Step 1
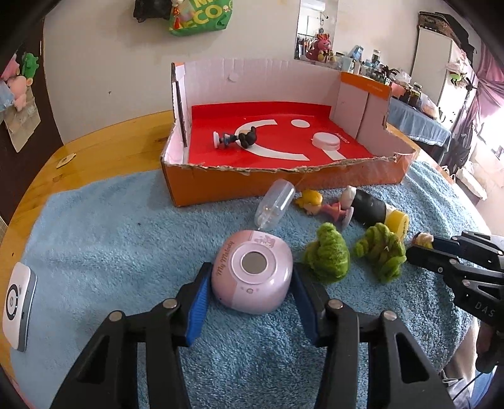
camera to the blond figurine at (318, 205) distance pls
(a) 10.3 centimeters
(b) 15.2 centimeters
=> b
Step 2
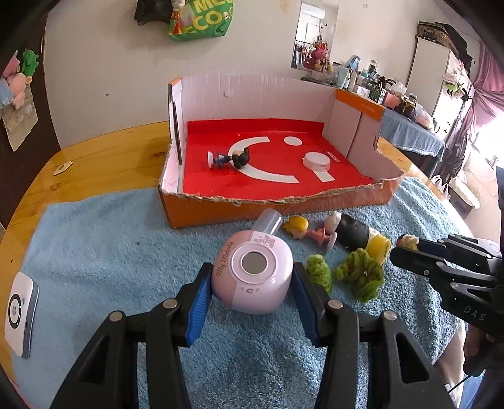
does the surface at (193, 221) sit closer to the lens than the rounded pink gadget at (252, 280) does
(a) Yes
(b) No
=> b
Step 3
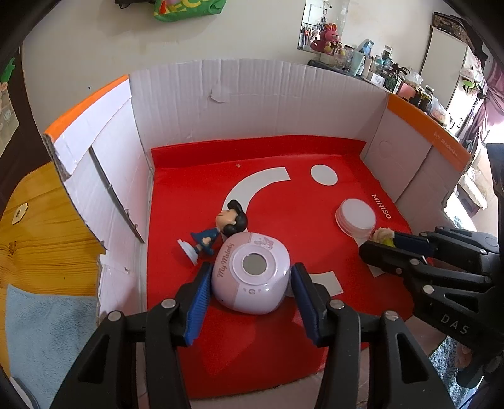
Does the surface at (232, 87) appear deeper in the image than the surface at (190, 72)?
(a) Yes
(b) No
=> a
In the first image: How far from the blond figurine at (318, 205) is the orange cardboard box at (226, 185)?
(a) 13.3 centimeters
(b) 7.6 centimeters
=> b
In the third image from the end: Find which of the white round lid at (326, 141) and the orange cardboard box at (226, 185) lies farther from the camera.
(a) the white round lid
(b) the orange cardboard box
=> a
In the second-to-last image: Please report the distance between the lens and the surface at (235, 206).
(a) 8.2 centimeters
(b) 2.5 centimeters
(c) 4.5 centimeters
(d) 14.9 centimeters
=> d
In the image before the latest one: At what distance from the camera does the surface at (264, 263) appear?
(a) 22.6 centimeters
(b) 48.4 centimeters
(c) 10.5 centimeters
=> c
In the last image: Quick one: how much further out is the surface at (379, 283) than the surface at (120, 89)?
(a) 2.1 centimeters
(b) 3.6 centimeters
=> b
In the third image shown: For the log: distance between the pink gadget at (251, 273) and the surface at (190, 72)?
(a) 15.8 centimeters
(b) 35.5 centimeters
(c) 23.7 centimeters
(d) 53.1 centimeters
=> a
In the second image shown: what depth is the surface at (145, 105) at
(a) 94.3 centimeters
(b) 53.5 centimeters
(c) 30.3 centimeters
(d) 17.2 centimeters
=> a
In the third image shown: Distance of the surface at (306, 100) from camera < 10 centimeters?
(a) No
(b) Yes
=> a
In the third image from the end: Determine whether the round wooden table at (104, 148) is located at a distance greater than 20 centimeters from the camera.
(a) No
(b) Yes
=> b
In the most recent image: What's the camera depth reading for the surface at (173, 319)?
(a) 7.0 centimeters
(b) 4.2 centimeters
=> a
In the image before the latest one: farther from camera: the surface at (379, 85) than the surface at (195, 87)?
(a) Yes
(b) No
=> a
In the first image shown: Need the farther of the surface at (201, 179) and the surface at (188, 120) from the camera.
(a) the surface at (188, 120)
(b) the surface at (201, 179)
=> a
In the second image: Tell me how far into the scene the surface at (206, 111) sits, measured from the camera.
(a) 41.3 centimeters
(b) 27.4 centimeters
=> b
